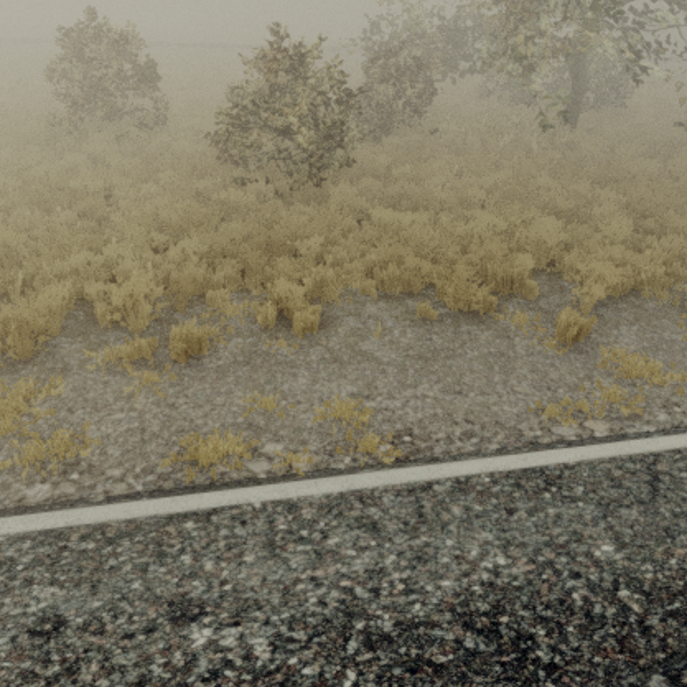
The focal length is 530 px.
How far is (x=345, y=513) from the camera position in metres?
4.24

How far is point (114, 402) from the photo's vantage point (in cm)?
524

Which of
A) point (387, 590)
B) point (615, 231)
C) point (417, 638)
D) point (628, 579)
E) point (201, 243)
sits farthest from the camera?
point (615, 231)

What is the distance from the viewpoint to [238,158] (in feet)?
40.3

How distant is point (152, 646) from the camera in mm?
3283

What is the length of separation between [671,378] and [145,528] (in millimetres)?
5709

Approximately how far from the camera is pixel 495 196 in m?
10.8

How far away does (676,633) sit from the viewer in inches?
146

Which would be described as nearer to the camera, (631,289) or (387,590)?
(387,590)

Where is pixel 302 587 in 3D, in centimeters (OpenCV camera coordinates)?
(-29, 158, 369)

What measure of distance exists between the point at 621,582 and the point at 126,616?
327cm

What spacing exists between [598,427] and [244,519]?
3.58m

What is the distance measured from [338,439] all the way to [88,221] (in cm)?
632

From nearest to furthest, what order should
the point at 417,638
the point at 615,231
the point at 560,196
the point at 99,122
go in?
the point at 417,638
the point at 615,231
the point at 560,196
the point at 99,122

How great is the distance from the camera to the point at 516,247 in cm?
910

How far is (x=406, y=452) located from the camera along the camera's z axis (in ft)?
16.5

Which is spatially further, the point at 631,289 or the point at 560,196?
the point at 560,196

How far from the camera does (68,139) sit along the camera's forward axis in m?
12.7

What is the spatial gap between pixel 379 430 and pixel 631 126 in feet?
56.3

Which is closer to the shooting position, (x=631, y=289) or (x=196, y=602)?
(x=196, y=602)

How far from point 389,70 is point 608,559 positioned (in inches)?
524

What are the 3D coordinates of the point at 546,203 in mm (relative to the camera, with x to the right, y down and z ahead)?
(3932, -2801, 10436)
